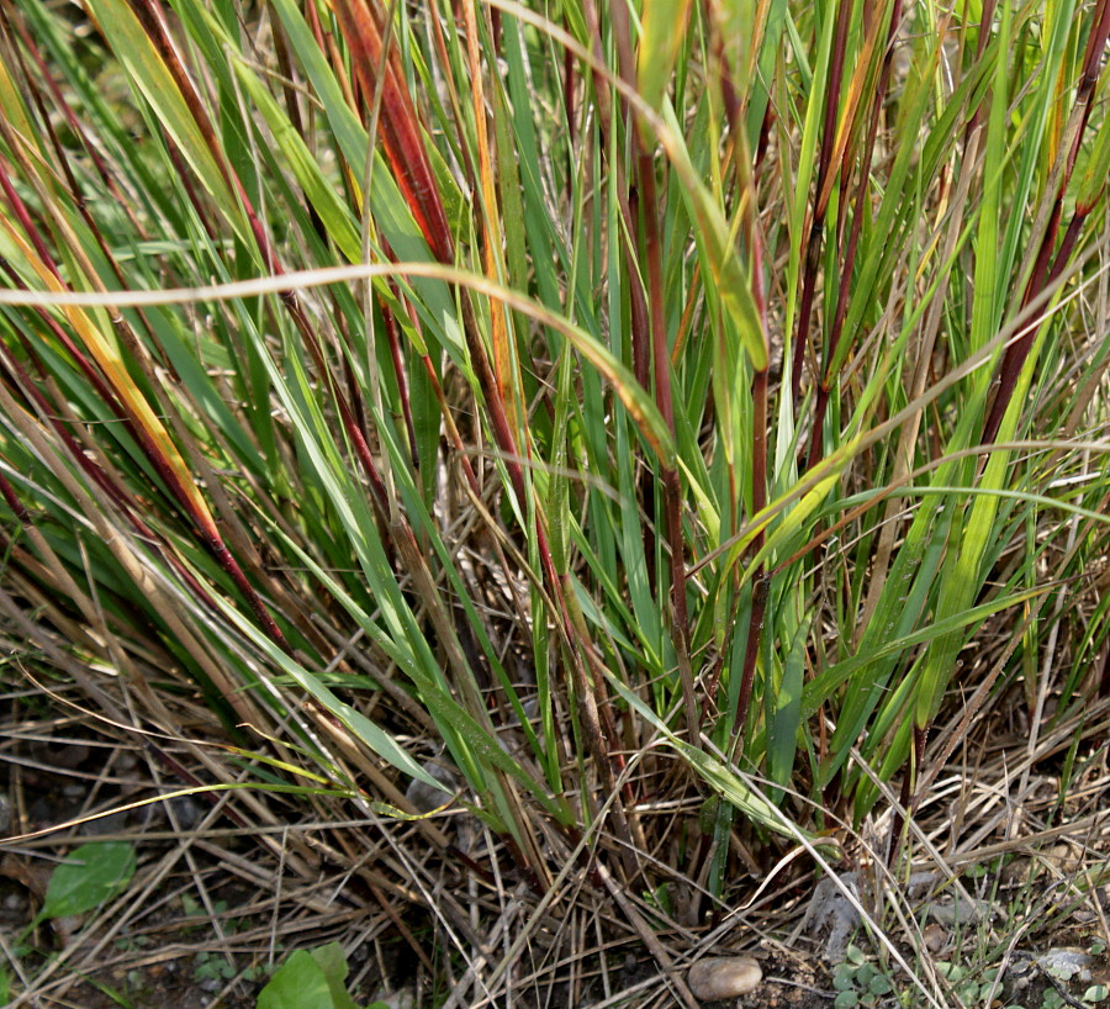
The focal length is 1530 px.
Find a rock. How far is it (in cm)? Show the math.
Pixel: (833, 914)
Edges: (829, 961), (845, 872)
Span in pixels = sqrt((845 - 829)^2 + (961 - 872)^2) = 90 px
Physical span: about 3.6 cm
Depth = focal length * physical span / span in pixels = 1530 * 3.6 / 90 = 61.2 cm
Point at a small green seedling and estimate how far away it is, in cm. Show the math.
Pixel: (88, 880)
Edges: (28, 925), (132, 846)
Span in pixels = sqrt((132 - 28)^2 + (925 - 846)^2) = 131 px
Physical span: about 5.8 cm
Depth = focal length * physical span / span in pixels = 1530 * 5.8 / 131 = 67.7 cm
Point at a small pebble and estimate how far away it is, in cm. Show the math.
Pixel: (724, 977)
Edges: (686, 982), (762, 972)
Span in pixels = sqrt((762 - 686)^2 + (982 - 972)^2) = 77 px
Physical span: about 3.0 cm
Depth = focal length * physical span / span in pixels = 1530 * 3.0 / 77 = 59.6 cm
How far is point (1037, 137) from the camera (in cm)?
51.7
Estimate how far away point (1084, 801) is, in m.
0.628
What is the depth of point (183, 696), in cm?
71.6
